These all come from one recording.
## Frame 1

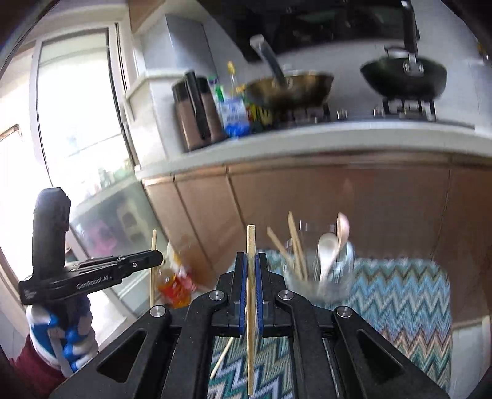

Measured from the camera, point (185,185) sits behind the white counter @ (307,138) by 10.8 inches.
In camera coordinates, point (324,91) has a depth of 19.5 inches.
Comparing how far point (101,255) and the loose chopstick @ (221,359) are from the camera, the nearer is the loose chopstick @ (221,359).
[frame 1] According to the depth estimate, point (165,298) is 37.3 inches from the camera.
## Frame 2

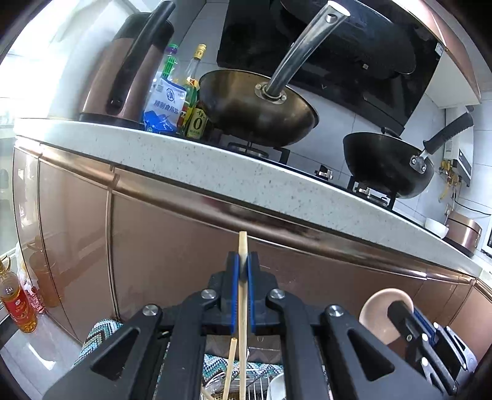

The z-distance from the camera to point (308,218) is 7.6 inches.
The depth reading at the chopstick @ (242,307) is 4.4 inches.
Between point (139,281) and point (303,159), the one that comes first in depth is point (139,281).
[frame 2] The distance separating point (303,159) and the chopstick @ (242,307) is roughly 28.8 inches.
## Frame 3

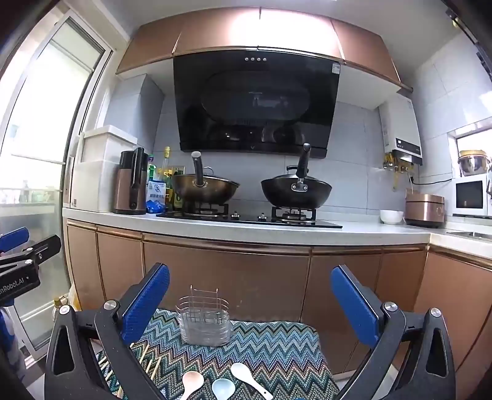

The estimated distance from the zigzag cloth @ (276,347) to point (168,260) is 17.2 inches.
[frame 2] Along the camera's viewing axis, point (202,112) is 24.3 inches out.
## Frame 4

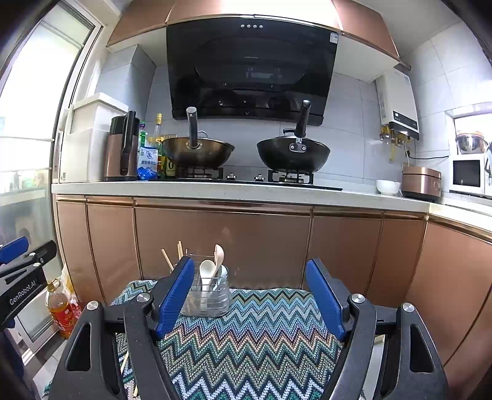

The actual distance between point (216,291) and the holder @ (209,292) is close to 0.7 inches.
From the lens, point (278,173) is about 33.7 inches away.
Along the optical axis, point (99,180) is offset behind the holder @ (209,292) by 6.0 inches.
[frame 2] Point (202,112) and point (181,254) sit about 22.4 inches from each other.
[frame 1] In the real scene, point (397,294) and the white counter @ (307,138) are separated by 15.4 inches, point to point.
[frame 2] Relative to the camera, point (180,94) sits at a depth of 16.9 inches.
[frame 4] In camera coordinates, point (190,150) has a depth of 26.8 inches.
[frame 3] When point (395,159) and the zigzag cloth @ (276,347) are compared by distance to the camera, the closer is the zigzag cloth @ (276,347).
